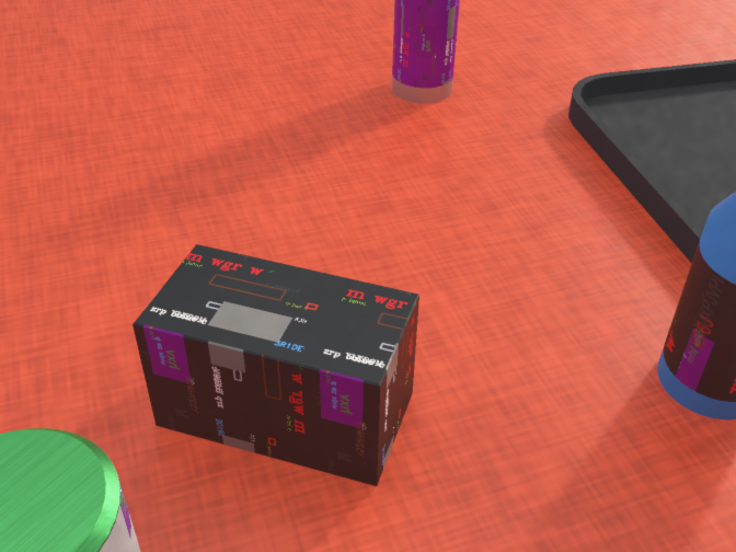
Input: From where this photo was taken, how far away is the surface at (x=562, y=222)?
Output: ~0.601 metres
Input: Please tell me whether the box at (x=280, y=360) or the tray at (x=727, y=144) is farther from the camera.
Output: The tray
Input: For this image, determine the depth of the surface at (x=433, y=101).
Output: ~0.733 metres
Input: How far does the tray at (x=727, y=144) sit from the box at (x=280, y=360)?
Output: ~0.474 metres
